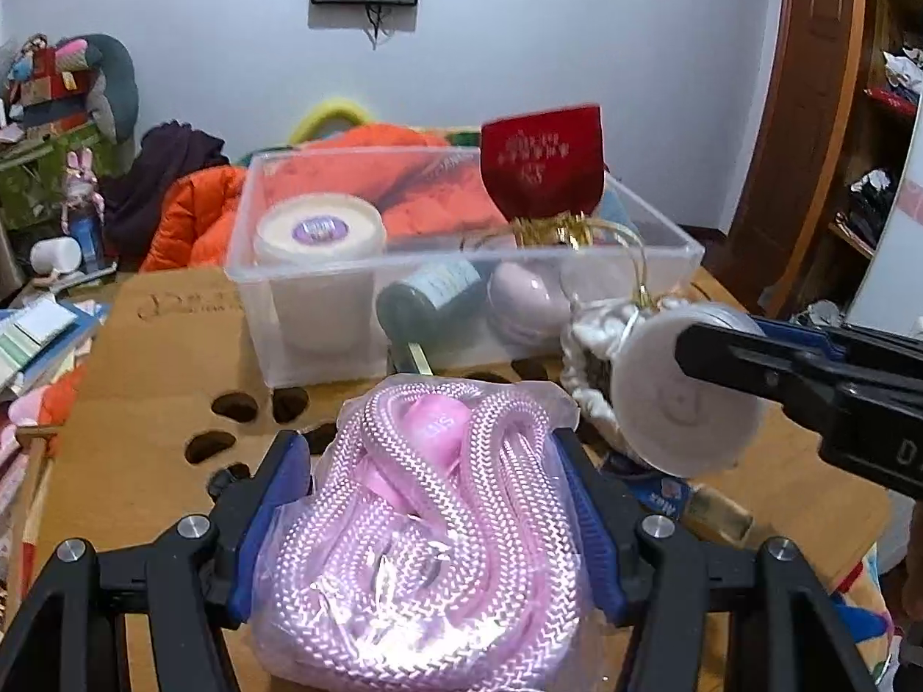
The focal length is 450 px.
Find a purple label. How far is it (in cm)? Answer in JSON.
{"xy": [319, 230], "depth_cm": 22.1}
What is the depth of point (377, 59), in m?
1.555
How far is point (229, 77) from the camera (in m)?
1.469
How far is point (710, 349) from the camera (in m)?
0.125
